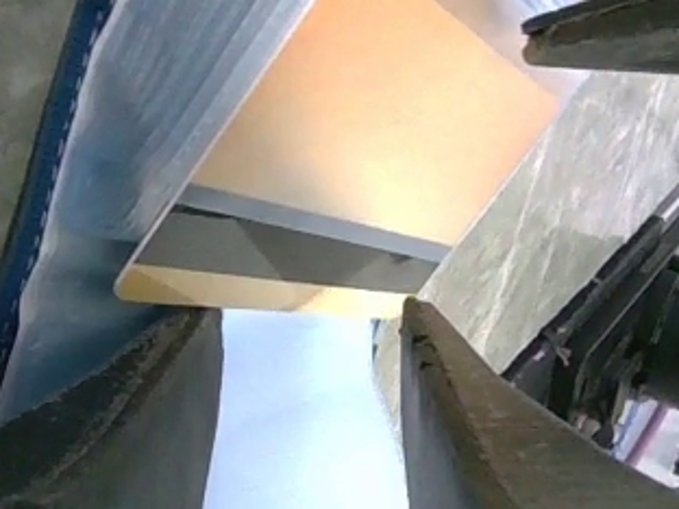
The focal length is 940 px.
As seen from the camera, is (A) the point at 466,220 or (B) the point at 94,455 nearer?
(B) the point at 94,455

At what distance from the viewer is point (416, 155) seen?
148 millimetres

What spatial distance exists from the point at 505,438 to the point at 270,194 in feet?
0.176

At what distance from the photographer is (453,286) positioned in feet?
0.805

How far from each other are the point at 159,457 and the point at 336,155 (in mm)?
49

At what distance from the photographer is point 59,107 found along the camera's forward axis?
0.384ft

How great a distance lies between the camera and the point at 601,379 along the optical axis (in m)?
0.376

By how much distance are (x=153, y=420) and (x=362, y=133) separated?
0.052 meters

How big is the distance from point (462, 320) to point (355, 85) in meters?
0.144

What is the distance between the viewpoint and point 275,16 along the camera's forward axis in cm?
11.0

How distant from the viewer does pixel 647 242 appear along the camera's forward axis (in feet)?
1.354

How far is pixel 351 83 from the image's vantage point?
12.5cm

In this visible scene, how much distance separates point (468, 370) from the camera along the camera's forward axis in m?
0.108

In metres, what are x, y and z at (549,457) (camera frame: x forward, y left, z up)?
(0.084, -0.019, -0.018)

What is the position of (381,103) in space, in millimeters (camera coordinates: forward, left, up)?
(133, -6, 22)

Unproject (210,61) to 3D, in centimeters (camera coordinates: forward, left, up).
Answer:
(11.3, 1.6, 2.3)

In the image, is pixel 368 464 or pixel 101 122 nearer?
pixel 101 122

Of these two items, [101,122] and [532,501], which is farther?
[101,122]

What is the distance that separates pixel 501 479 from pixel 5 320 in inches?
2.81

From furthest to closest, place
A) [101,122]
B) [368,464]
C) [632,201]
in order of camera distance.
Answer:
[632,201] > [368,464] > [101,122]

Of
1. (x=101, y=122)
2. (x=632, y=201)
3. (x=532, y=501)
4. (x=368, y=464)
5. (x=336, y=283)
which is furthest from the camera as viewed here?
(x=632, y=201)

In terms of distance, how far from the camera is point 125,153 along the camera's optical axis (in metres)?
0.118
